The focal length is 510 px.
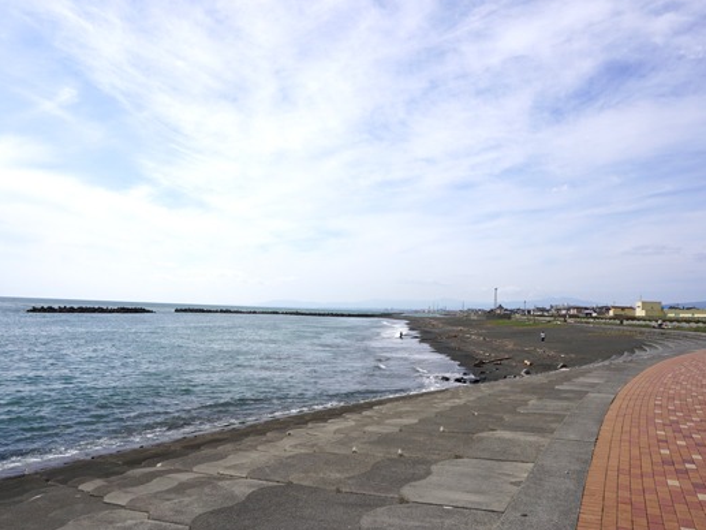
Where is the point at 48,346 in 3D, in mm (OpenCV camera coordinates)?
(-25336, 6826, 43011)

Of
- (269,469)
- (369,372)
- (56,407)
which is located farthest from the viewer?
(369,372)

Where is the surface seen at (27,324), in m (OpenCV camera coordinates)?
(-46.30, 8.57, 73.74)

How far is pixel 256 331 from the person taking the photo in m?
71.6

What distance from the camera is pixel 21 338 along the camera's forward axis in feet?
166

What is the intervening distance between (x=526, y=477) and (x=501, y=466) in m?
0.62

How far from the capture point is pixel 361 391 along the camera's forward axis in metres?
21.4

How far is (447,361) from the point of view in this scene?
1322 inches

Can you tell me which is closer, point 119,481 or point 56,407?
point 119,481

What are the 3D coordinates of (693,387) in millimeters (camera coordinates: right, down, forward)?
(9056, 3266, 13334)

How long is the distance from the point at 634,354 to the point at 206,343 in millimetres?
35931

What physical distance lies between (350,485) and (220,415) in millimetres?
11513

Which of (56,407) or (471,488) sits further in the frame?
(56,407)

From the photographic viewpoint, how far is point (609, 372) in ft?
56.1

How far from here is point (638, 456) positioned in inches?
280

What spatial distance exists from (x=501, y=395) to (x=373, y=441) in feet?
19.1

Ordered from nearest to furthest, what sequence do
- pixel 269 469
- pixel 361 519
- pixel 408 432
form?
pixel 361 519 < pixel 269 469 < pixel 408 432

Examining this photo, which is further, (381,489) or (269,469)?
(269,469)

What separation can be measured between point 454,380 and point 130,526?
1952 cm

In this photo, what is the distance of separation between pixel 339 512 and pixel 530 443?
157 inches

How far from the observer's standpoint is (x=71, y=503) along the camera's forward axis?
692cm

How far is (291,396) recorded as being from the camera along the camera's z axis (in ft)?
67.4

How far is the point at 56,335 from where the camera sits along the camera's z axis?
55.4 meters
